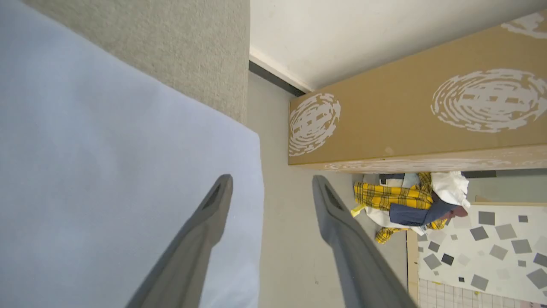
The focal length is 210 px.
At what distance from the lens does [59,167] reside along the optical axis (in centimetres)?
10.0

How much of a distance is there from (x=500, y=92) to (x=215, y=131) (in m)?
0.474

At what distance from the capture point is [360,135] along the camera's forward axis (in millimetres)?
530

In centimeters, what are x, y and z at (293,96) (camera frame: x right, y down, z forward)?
(7.7, -20.2, 76.1)

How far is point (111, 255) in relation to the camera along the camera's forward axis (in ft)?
0.369

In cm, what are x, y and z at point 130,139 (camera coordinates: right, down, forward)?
(-8.5, -0.8, 12.4)

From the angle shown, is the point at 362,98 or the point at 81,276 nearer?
the point at 81,276

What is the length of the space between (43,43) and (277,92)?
0.646m

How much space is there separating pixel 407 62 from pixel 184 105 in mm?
508

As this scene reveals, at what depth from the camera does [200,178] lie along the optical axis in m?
0.156

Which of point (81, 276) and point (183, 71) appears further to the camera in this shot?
point (183, 71)

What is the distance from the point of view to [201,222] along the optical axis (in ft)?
0.254

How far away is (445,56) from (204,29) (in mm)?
473

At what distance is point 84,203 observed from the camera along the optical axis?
0.348 ft

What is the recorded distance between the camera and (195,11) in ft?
0.552

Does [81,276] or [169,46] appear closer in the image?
[81,276]

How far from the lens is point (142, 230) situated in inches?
4.91

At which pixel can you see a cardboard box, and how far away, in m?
[406,120], 0.452 m

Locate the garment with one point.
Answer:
(393, 196)
